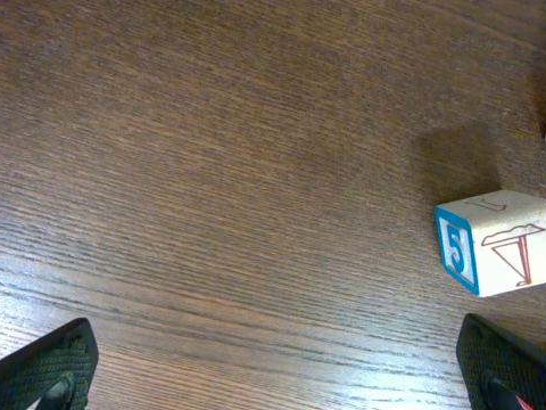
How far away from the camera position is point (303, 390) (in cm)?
17.3

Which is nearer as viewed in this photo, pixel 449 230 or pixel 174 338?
pixel 449 230

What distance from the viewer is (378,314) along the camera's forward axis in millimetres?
166

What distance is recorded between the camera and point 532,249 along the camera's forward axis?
0.418ft

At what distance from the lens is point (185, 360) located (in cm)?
17.0

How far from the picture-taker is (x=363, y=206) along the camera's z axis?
0.510ft

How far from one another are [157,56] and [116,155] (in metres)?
0.043

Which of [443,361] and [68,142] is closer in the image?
[68,142]

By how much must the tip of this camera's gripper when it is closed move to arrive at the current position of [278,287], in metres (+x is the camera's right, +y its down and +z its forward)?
(0.002, 0.002, 0.068)

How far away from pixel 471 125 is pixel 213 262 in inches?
4.80

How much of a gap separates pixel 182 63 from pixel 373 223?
10.1cm

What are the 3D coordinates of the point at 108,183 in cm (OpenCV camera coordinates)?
(-6.8, -0.9, 15.3)

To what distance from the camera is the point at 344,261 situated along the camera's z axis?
16.1 cm

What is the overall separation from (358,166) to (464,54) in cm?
6.0

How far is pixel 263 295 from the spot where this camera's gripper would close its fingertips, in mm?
69

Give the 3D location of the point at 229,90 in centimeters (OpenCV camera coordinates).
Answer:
(-1.7, -4.5, 14.6)

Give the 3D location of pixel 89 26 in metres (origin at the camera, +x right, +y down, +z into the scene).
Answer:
(-0.070, -0.068, 0.142)

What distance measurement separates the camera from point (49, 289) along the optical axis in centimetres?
16.3

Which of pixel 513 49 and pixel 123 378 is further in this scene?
pixel 123 378

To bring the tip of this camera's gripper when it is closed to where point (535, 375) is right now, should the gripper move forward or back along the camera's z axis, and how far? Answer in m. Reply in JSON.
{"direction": "back", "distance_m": 0.029}

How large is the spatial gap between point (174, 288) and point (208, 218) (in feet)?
0.117

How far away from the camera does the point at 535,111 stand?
0.484ft

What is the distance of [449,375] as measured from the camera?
6.77 inches

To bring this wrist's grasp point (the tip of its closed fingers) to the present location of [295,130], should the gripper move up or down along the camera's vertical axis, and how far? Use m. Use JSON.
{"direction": "up", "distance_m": 0.064}

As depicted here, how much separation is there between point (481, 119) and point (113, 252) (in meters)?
0.164
